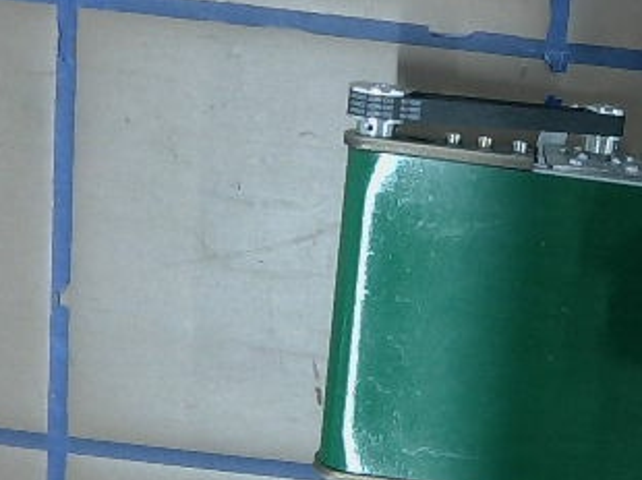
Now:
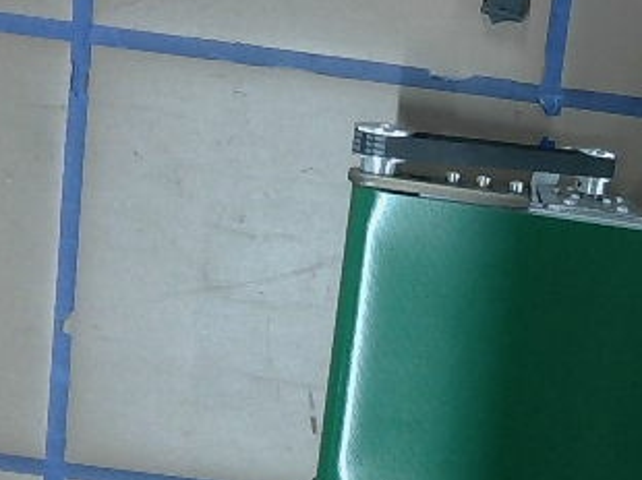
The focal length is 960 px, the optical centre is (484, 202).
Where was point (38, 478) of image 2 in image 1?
[42, 453]
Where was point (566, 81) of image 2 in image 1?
[572, 36]
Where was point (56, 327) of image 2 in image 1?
[54, 300]
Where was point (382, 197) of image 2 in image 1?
[379, 160]
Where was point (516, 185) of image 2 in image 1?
[520, 145]
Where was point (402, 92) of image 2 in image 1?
[401, 50]
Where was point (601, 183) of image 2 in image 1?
[610, 141]
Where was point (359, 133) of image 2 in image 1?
[354, 93]
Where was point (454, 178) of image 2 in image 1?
[454, 139]
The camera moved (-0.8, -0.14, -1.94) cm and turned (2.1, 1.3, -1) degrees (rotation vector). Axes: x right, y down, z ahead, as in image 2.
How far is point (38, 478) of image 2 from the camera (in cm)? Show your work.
Same point in image 1: (42, 453)
Lens distortion: small
Corrected for the turn = (42, 453) rotated by (-2.1, -1.3, 1) degrees = (6, 486)
Parallax in x = 6 - 38 = -32 px
Pixels from centre = 6 - 484 = -478 px
Depth = (focal length × move right - pixels from centre × move ahead) / parallax = (960 × (-0.8) - (-478) × (-1.94)) / (-32) = (-768 - 927.32) / (-32) = -1695.32 / (-32) = 53.0 cm
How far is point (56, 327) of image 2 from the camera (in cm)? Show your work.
Same point in image 1: (54, 300)
Lens distortion: small
Corrected for the turn = (54, 300) rotated by (-2.1, -1.3, 1) degrees = (24, 329)
Parallax in x = 24 - 56 = -32 px
Pixels from centre = 24 - 484 = -460 px
Depth = (focal length × move right - pixels from centre × move ahead) / parallax = (960 × (-0.8) - (-460) × (-1.94)) / (-32) = (-768 - 892.4) / (-32) = -1660.4 / (-32) = 51.9 cm
